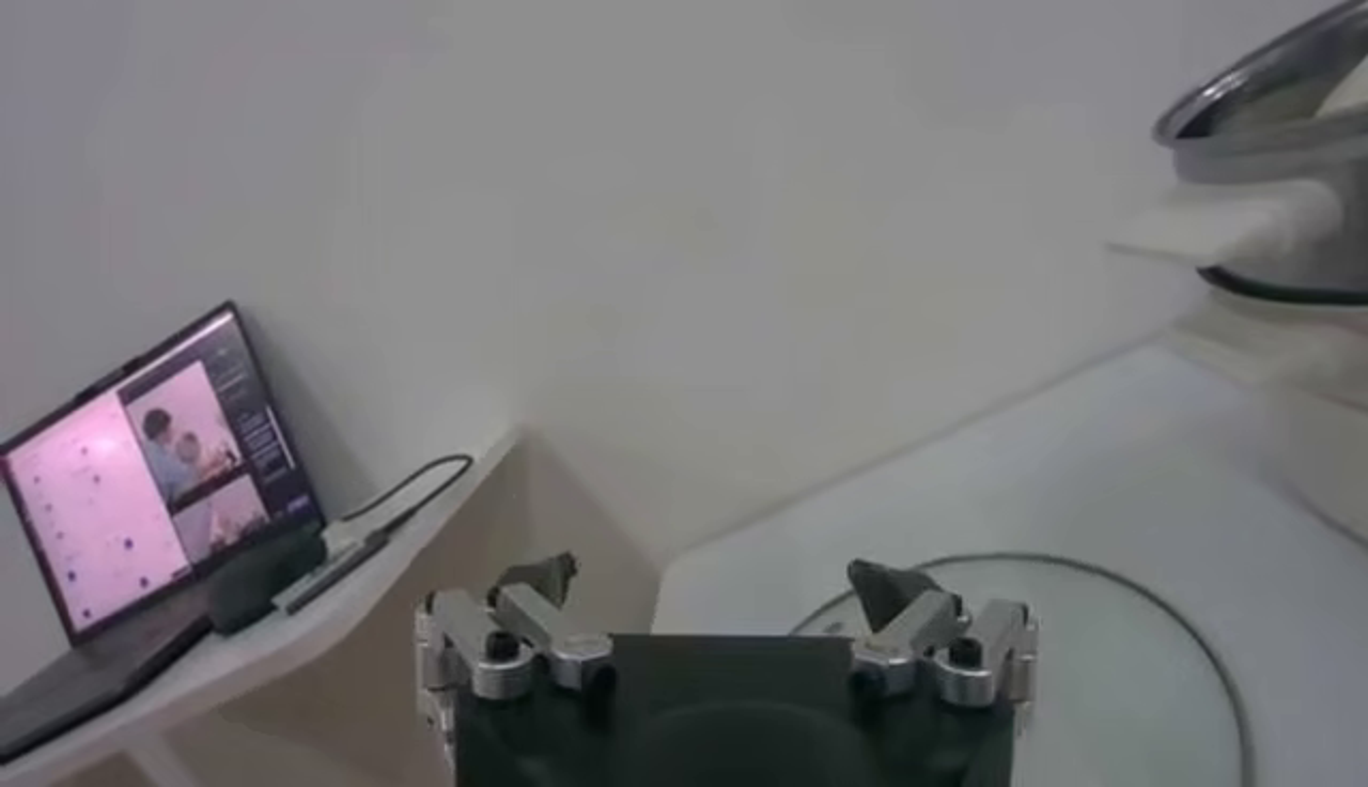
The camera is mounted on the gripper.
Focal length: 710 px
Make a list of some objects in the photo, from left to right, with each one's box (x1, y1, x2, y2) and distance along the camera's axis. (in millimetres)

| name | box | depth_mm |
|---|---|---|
| laptop | [0, 304, 325, 763] | 723 |
| round glass lid | [797, 558, 1246, 787] | 342 |

